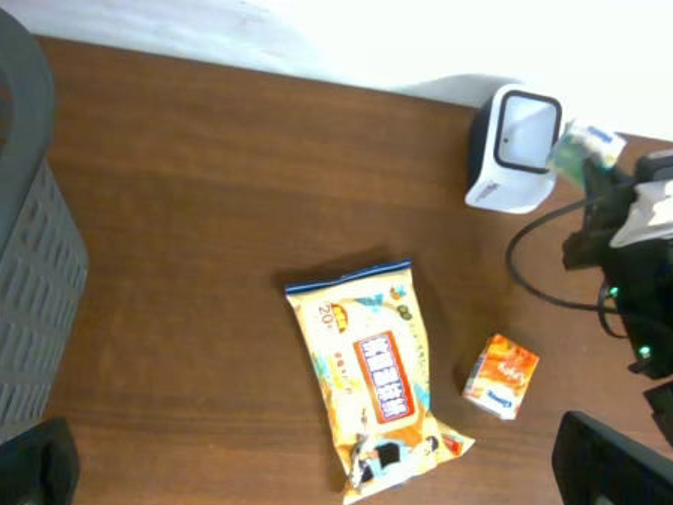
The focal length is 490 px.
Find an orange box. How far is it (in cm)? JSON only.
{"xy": [495, 388], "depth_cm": 51.3}
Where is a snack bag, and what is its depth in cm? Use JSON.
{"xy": [355, 312], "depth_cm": 49.8}
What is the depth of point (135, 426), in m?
0.466
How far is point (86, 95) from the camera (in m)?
0.545
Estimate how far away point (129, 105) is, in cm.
55.0
